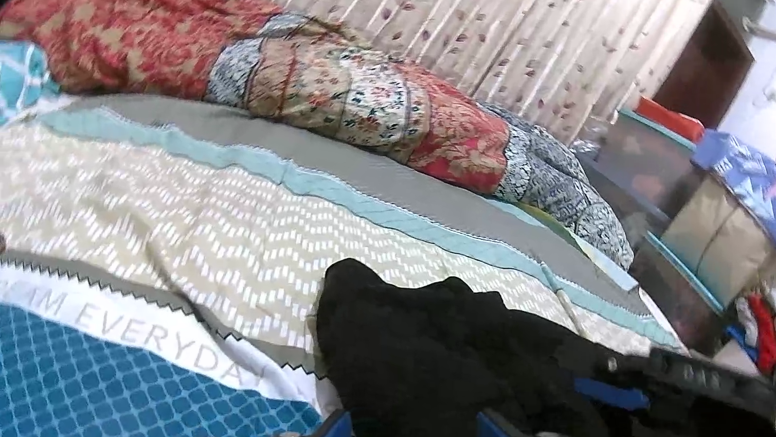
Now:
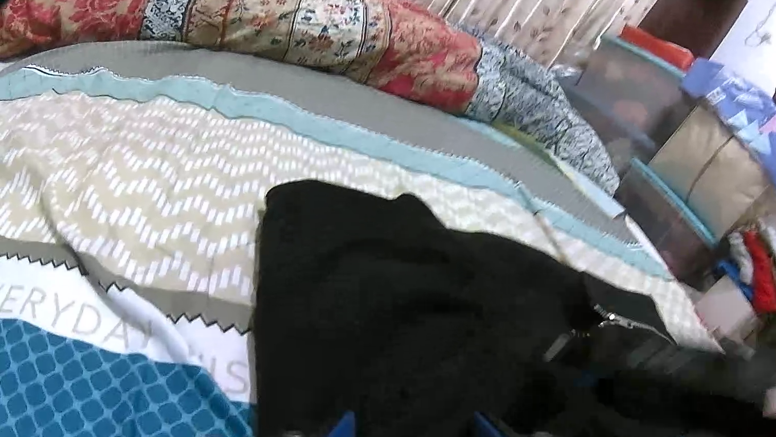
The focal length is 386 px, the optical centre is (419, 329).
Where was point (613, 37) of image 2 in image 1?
[629, 111]
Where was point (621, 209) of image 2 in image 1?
[635, 283]
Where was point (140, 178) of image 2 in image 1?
[236, 245]
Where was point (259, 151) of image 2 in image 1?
[328, 230]
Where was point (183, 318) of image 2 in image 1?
[287, 367]
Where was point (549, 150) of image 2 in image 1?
[569, 229]
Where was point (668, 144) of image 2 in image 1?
[680, 216]
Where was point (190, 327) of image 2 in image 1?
[294, 374]
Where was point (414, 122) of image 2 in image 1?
[451, 205]
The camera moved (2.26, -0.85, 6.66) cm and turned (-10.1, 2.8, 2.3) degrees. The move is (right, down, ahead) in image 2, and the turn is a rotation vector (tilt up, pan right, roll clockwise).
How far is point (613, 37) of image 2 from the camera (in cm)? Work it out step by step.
In image 1: (629, 111)
Lens distortion: too large to triangulate
Depth ~ 100.5 cm
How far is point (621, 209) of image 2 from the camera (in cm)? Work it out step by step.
In image 1: (635, 283)
Lens distortion: too large to triangulate
Depth ~ 80.7 cm
